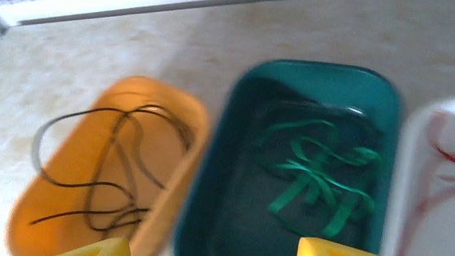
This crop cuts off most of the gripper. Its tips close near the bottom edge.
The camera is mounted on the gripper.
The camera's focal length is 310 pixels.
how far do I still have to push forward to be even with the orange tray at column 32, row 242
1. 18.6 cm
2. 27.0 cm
1. 18.6 cm
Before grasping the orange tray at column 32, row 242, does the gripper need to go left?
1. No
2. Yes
2. Yes
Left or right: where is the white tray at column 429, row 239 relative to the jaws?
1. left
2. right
2. right
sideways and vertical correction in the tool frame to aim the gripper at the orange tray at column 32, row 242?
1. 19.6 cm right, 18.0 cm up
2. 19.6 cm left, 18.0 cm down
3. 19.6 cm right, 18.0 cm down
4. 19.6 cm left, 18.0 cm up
2. 19.6 cm left, 18.0 cm down
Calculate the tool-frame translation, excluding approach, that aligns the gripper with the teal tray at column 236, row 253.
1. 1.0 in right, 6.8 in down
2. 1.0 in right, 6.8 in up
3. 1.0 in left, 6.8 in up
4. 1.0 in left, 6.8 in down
1. 1.0 in right, 6.8 in down
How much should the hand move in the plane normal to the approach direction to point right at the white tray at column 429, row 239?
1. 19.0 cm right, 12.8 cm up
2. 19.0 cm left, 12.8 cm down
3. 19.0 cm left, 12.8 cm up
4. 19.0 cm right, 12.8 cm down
4. 19.0 cm right, 12.8 cm down
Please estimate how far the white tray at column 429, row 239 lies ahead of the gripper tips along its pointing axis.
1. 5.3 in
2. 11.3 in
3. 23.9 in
1. 5.3 in
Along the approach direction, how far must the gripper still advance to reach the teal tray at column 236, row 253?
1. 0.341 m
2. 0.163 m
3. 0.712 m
2. 0.163 m
